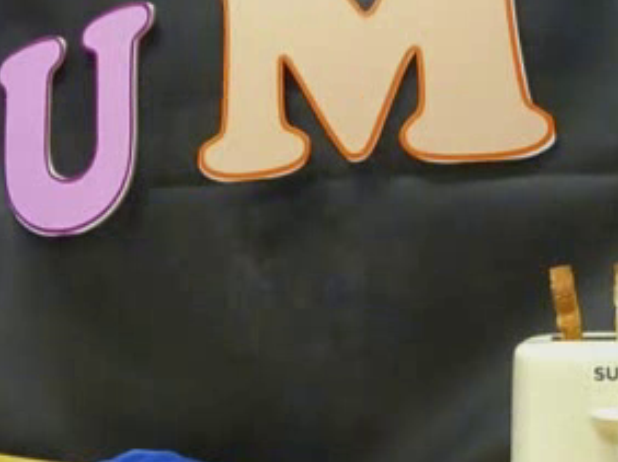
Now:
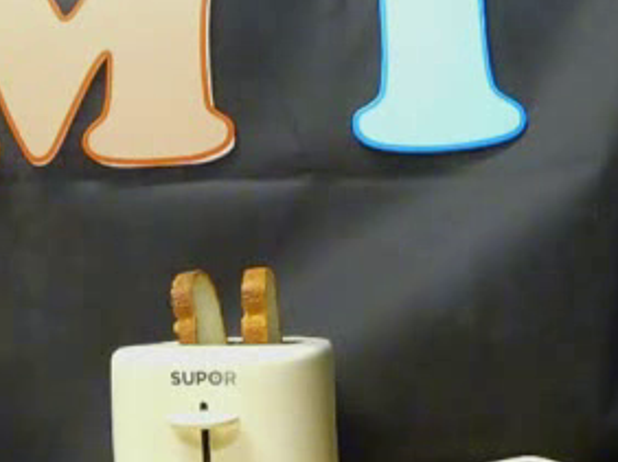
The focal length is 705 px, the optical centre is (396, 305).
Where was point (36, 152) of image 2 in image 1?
[351, 148]
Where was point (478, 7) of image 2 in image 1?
out of view
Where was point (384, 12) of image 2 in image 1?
out of view
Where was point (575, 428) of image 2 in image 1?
out of view
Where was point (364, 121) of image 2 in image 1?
out of view
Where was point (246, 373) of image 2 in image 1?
out of view
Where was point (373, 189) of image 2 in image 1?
out of view
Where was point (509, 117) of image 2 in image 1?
out of view
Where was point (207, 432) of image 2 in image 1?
out of view
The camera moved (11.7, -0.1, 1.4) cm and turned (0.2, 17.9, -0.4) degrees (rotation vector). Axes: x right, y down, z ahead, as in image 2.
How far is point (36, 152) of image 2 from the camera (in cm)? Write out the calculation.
Same point in image 1: (351, 148)
Lens distortion: too large to triangulate
Depth by eye ≈ 67.8 cm
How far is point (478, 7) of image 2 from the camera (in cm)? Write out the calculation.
Same point in image 1: out of view, so can't triangulate
Depth by eye ≈ 72.5 cm
